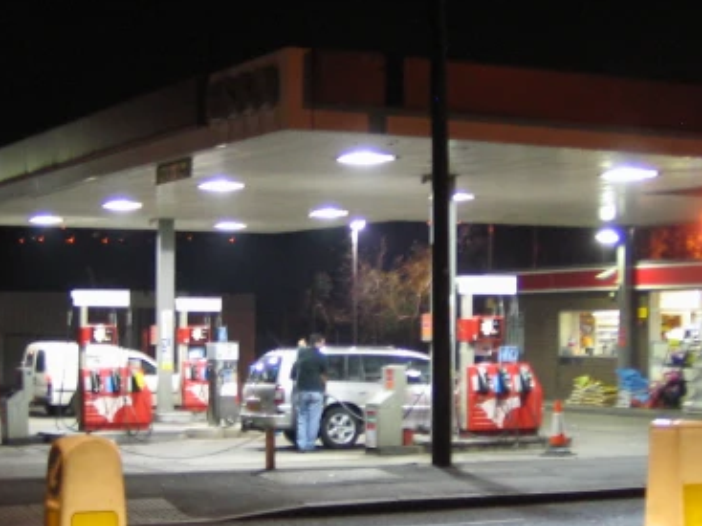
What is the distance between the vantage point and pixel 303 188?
86.4ft

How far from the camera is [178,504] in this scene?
16.3 m

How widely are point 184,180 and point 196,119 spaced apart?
440 cm

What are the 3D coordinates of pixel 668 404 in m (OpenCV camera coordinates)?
(7.27, 3.25, 34.41)

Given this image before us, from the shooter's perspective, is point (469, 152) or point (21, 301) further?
point (21, 301)

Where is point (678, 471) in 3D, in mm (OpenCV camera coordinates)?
(2179, 1391, 9997)

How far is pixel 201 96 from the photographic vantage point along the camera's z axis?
796 inches

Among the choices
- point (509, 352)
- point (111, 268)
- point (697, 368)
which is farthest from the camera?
point (111, 268)

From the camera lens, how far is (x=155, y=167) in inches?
916

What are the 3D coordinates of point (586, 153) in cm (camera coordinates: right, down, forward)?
(339, -157, 2186)

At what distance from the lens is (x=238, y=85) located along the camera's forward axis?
19462 mm

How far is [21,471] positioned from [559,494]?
725cm

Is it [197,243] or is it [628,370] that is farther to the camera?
[197,243]

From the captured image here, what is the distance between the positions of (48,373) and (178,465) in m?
13.4

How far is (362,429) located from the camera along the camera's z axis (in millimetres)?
24636

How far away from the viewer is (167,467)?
20283mm

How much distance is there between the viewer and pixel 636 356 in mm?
36075

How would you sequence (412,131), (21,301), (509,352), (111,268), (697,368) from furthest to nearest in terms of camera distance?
(111,268)
(21,301)
(697,368)
(509,352)
(412,131)

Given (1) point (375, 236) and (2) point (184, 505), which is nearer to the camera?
(2) point (184, 505)

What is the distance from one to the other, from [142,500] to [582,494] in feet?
16.7

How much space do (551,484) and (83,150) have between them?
10.3 meters

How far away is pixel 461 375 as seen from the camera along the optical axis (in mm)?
23715

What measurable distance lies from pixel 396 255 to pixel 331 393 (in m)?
35.1
